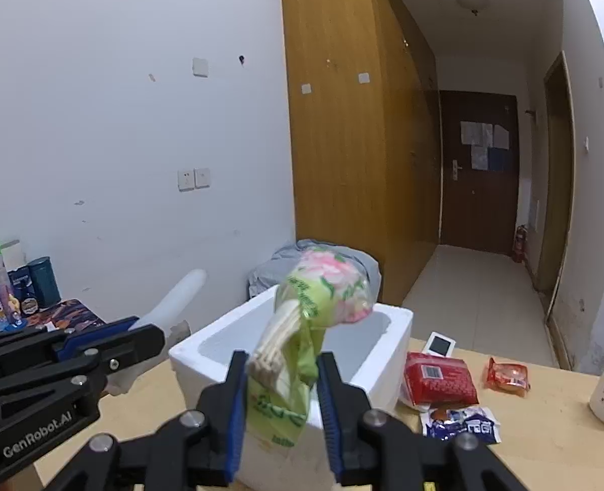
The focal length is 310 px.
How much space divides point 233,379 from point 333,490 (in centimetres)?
17.6

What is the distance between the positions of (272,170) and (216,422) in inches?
68.14

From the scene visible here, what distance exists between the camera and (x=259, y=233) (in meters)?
1.684

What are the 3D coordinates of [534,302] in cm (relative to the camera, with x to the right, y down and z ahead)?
(207.0, 42.9, 213.2)

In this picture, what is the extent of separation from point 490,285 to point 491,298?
0.317 metres

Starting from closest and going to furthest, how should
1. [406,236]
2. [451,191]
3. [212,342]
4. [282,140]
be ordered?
1. [212,342]
2. [282,140]
3. [406,236]
4. [451,191]

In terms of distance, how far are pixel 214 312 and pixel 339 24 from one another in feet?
5.775

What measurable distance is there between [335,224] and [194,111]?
3.353 ft

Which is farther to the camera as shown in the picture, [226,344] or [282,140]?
[282,140]

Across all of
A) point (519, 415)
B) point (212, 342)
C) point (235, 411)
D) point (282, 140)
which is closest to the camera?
point (235, 411)

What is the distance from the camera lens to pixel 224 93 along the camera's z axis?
1342mm

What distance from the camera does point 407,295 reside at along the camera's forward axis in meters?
2.420

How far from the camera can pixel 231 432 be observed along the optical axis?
0.067 metres

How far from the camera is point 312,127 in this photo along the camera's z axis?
174.7 centimetres

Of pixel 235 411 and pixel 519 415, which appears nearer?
pixel 235 411

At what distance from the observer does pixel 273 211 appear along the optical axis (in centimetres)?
176.4

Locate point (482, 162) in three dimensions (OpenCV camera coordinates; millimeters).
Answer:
(2282, -1101, 3331)

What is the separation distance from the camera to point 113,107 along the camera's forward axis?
2.942ft

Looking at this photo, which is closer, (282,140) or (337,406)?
(337,406)

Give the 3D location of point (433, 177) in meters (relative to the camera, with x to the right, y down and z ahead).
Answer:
(1.433, -0.767, 3.097)

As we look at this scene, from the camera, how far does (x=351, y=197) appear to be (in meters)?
1.735

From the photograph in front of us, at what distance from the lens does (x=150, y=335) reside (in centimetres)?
14.9

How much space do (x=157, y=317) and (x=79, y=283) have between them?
3.176 feet
